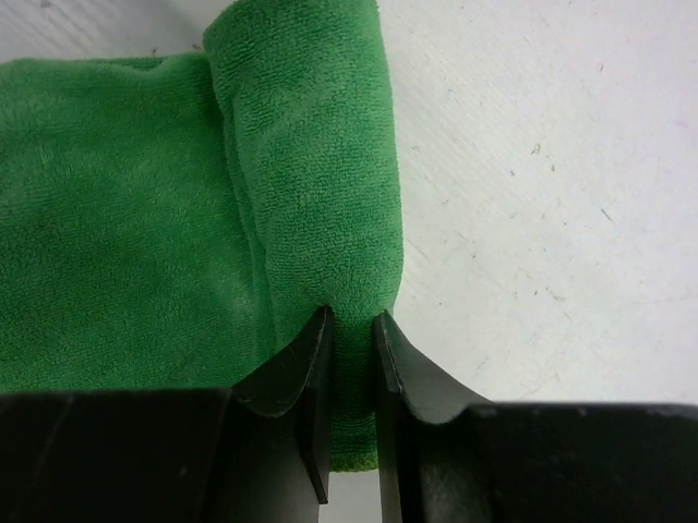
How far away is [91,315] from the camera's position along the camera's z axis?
0.153m

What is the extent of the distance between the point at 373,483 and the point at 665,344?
8.32 inches

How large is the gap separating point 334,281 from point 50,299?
0.334ft

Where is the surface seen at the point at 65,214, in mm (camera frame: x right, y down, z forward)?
(-100, -19, 145)

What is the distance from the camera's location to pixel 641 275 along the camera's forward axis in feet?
0.865

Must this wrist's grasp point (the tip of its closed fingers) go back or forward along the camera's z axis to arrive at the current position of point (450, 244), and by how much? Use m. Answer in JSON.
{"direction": "forward", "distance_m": 0.065}

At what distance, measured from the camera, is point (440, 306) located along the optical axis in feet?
0.707

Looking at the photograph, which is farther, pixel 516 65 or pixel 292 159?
pixel 516 65

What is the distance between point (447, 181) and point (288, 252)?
109 millimetres

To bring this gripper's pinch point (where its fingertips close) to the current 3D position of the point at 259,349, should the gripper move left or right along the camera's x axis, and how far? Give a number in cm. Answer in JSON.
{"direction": "left", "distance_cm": 3.8}

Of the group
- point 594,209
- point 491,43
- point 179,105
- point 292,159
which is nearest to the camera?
point 292,159

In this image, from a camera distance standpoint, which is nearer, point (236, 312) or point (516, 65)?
point (236, 312)

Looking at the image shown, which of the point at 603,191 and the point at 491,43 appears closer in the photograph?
the point at 491,43

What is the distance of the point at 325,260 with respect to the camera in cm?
13.0

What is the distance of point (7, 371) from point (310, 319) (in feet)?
0.360

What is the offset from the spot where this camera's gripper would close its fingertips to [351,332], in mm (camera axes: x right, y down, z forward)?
(0, 2, -18)

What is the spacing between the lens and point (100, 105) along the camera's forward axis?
0.476ft

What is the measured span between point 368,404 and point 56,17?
173 millimetres

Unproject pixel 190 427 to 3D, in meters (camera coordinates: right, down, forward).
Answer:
(-0.013, 0.012, 0.032)

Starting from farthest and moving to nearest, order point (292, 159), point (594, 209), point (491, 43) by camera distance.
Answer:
point (594, 209)
point (491, 43)
point (292, 159)

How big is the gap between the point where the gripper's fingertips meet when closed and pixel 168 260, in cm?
7.3

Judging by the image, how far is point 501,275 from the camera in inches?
8.93

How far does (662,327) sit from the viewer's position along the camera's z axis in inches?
10.78

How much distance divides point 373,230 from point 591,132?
0.589 ft

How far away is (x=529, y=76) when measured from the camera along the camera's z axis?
22.3 cm

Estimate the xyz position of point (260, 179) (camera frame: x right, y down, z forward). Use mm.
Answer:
(-31, -28, 134)

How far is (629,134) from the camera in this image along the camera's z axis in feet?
0.822
